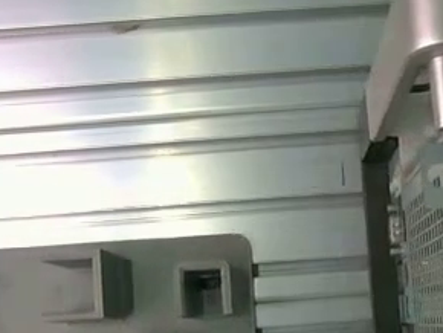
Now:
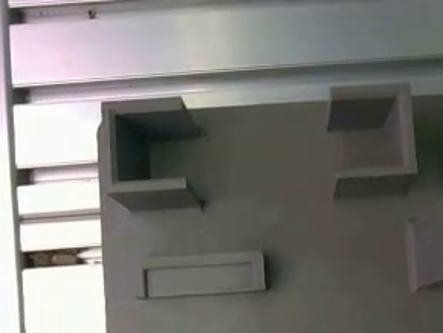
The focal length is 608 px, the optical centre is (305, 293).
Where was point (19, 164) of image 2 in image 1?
out of view
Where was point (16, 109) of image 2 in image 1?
out of view
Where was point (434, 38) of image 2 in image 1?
[157, 191]
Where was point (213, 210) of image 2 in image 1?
out of view
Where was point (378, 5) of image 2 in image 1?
[114, 165]
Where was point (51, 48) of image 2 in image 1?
out of view
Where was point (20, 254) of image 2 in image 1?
out of view
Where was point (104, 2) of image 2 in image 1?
out of view
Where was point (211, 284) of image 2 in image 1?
out of view
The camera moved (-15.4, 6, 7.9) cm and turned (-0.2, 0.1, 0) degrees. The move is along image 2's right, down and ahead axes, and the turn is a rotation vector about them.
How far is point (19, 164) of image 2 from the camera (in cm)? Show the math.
Same point in image 1: out of view, so can't triangulate
Depth ≈ 28.8 cm
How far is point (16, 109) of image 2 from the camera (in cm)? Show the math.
Same point in image 1: out of view, so can't triangulate
Depth ≈ 28.9 cm
